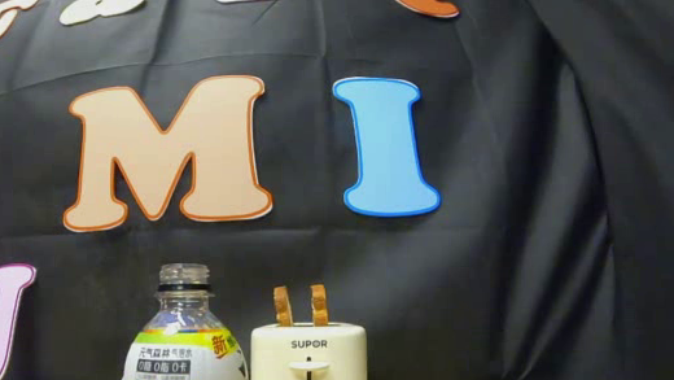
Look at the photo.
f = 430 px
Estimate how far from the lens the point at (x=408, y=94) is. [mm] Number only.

779

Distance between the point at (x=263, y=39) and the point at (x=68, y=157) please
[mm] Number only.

489

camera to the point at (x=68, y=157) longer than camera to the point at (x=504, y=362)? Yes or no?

Yes

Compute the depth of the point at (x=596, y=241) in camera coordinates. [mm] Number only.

642

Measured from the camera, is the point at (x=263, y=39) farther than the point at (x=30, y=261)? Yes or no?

Yes

